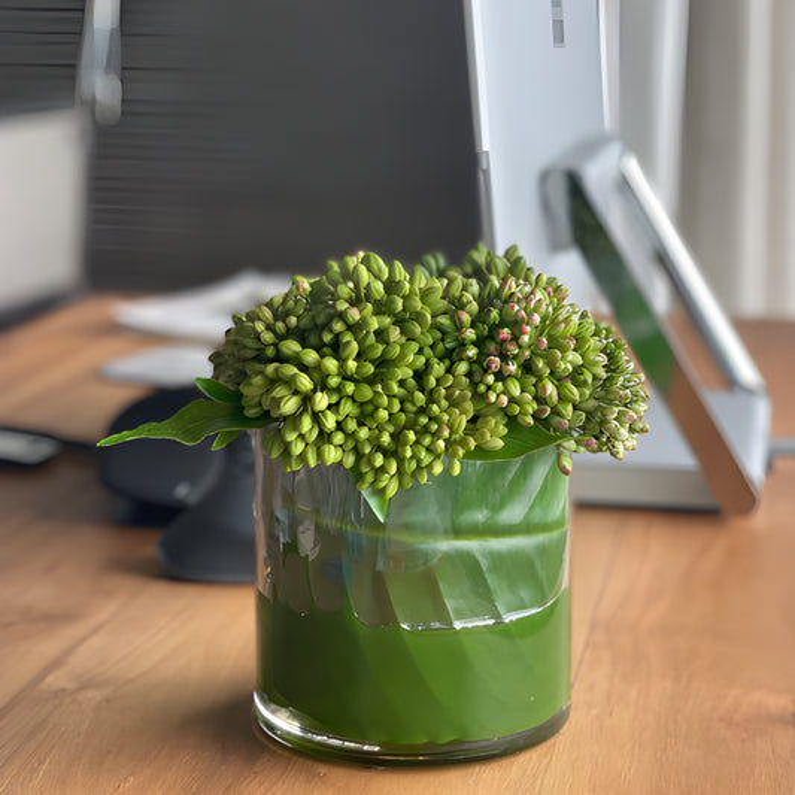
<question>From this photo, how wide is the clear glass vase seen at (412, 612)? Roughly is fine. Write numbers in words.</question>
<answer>ten centimetres</answer>
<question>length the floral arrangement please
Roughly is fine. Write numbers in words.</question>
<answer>seventeen centimetres</answer>
